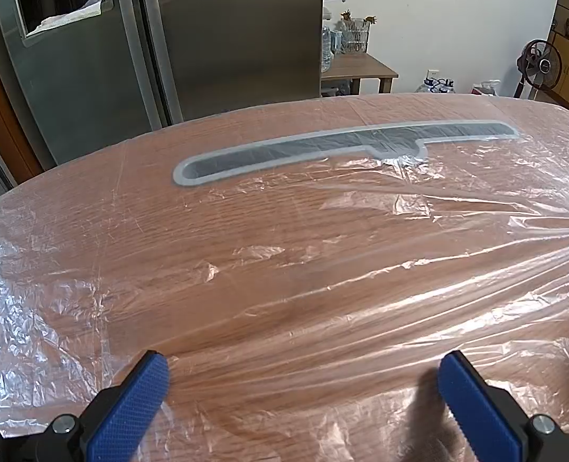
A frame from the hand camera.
what is distance of the point at (x=83, y=272) to the camera
=> 5.4in.
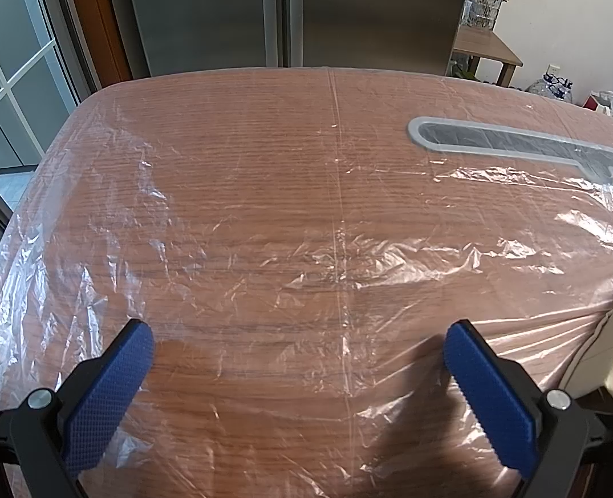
what is distance of the point at (x=393, y=59) to the camera
=> 33.1in.
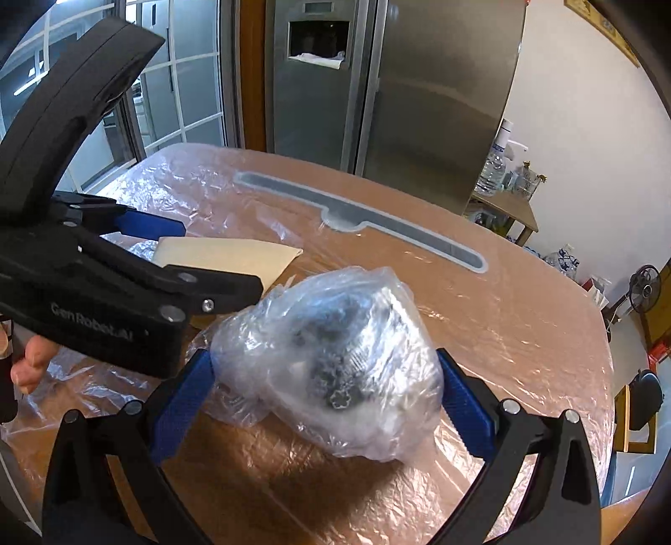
what is distance of the point at (x=251, y=341) to the camera
=> 4.1in.
